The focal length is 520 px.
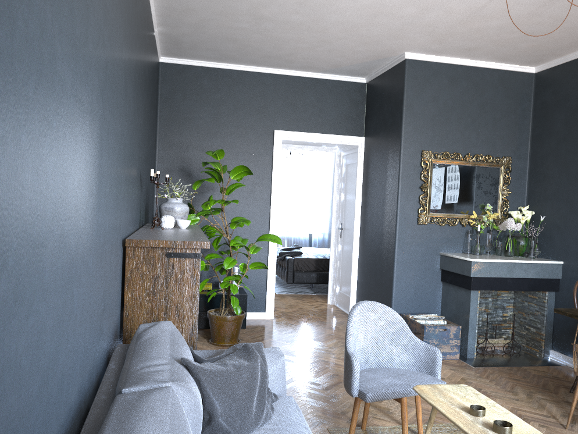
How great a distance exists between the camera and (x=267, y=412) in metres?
2.25

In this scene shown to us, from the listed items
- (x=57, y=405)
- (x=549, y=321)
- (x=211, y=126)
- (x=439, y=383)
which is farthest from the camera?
(x=211, y=126)

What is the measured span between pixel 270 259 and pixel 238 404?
4.13m

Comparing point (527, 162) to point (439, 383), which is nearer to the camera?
point (439, 383)

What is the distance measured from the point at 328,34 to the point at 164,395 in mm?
4024

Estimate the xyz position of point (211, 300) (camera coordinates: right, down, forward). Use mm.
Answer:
(-836, 905, 5581)

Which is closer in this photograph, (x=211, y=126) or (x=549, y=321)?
(x=549, y=321)

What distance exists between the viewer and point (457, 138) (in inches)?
215

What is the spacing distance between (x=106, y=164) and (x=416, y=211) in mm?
3888

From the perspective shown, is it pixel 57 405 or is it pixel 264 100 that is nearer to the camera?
pixel 57 405

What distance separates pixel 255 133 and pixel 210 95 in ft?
2.21

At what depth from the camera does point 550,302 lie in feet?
16.8

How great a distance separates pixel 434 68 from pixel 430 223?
1.60 m

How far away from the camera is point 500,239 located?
5598 millimetres

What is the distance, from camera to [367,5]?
4102 millimetres

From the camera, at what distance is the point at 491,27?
445cm

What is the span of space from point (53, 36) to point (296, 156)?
9.76 metres

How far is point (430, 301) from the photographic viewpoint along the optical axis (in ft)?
17.9

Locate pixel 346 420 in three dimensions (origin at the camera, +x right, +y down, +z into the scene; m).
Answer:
(0.38, 1.34, 3.37)

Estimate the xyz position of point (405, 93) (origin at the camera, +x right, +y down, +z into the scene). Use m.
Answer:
(1.20, -1.27, 5.31)

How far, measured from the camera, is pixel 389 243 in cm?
550

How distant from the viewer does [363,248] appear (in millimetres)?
6276

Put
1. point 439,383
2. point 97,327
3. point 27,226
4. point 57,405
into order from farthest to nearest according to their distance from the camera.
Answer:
point 439,383, point 97,327, point 57,405, point 27,226
